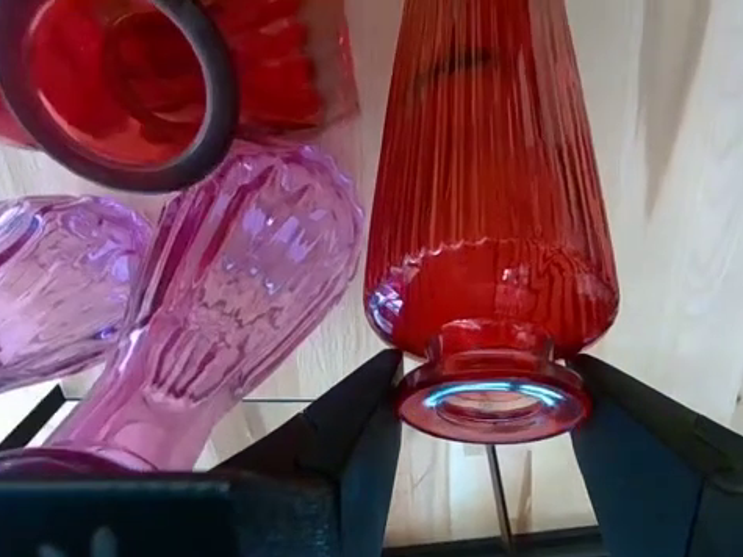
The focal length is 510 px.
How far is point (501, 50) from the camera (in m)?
0.105
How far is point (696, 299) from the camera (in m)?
0.289
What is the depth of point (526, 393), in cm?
8.5
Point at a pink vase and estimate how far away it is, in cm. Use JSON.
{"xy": [44, 252], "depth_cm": 16.2}
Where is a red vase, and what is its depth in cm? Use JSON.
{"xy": [493, 296], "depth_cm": 8.5}
